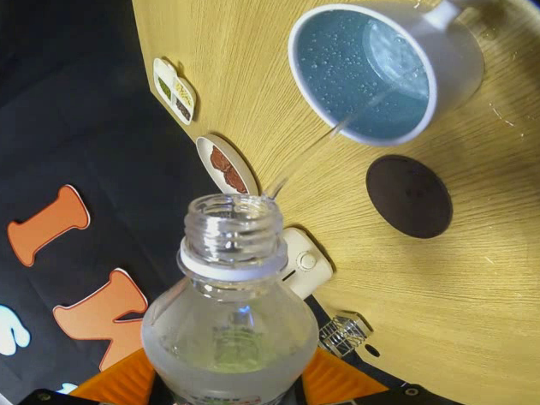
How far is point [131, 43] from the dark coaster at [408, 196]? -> 102.0 centimeters
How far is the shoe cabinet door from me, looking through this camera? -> no shoe cabinet door in this image
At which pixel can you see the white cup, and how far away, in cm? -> [383, 68], 16.5 centimeters
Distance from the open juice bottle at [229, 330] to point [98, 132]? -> 80.9 centimeters
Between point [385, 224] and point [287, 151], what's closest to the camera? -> point [385, 224]
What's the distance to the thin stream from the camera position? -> 14.8 centimeters
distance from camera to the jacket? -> no jacket visible
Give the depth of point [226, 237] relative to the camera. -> 7.7 centimeters
